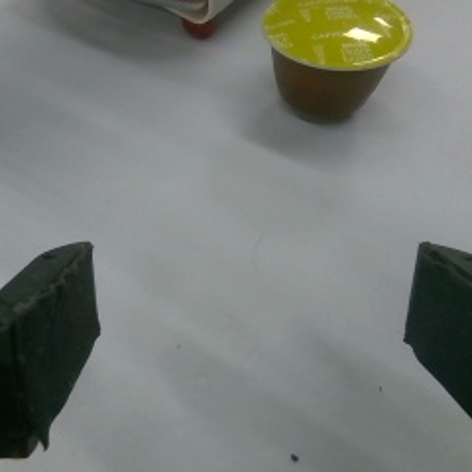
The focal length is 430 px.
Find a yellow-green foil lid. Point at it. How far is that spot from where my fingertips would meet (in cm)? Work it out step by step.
Where the fingertips would meet: at (245, 260), depth ~ 11.2 cm
Yellow-green foil lid: at (339, 34), depth ~ 14.8 cm
Ahead = object depth - fingertip depth = 14.8 - 11.2 = 3.6 cm
Right of the fingertips ~ 3.5 cm
Down from the fingertips ~ -7.6 cm
Distance = sqrt(ahead**2 + right**2 + down**2) = sqrt(3.6**2 + 3.5**2 + (-7.6)**2) = 9.1 cm
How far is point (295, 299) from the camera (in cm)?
13.4
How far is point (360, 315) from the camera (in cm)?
13.1
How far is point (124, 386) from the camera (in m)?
0.12
